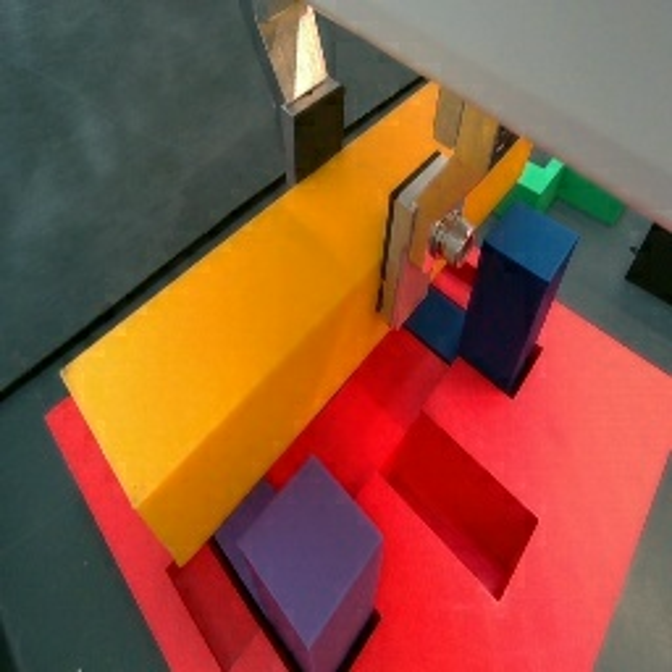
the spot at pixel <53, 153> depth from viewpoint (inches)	11.6
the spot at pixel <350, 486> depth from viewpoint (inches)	7.6
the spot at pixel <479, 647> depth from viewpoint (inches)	5.9
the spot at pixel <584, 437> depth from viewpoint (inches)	7.5
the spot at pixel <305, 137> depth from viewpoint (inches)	5.1
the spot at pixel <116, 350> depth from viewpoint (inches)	4.0
